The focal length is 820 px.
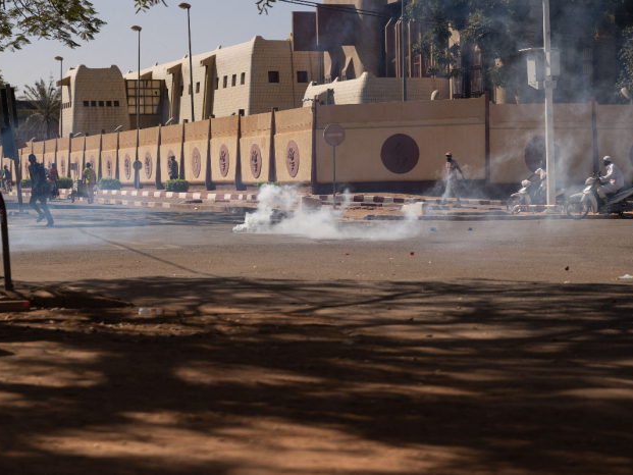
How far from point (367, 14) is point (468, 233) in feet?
106

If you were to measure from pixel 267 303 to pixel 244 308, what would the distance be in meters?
0.35

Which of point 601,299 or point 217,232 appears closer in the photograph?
point 601,299

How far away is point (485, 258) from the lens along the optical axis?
11.8m

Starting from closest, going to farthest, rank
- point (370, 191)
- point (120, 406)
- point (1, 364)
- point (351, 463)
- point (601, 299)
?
point (351, 463), point (120, 406), point (1, 364), point (601, 299), point (370, 191)

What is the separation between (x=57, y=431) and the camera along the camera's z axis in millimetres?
3806

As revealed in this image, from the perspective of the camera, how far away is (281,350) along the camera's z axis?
570cm

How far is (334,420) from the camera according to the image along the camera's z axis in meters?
4.04

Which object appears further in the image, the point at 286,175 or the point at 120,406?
the point at 286,175

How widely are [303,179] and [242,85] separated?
80.9 ft

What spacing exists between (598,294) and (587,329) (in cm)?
186

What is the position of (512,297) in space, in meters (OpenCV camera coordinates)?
(1.90, 0.58, 8.00)

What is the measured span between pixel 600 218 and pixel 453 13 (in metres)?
17.7

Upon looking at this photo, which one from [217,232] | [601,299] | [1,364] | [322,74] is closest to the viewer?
[1,364]

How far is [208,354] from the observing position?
18.2ft

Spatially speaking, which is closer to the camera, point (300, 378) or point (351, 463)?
point (351, 463)

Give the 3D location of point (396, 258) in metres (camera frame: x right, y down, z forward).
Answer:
(1.15, 0.30, 11.87)

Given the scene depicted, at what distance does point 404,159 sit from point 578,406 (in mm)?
26963

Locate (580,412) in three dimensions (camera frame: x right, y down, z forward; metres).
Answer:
(1.32, 0.87, 4.11)

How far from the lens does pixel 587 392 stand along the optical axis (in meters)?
4.46

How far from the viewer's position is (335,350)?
572 centimetres

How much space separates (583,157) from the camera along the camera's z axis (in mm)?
30596

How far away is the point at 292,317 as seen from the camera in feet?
22.9
